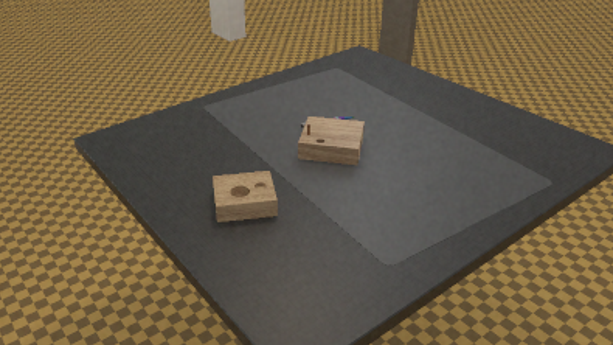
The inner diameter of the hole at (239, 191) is 35 mm.
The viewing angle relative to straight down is 56°.
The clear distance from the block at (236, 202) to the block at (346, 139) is 108 mm.
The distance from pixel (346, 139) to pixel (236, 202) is 289 mm.
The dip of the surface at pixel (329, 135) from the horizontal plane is 1°.
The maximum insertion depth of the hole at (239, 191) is 17 mm.
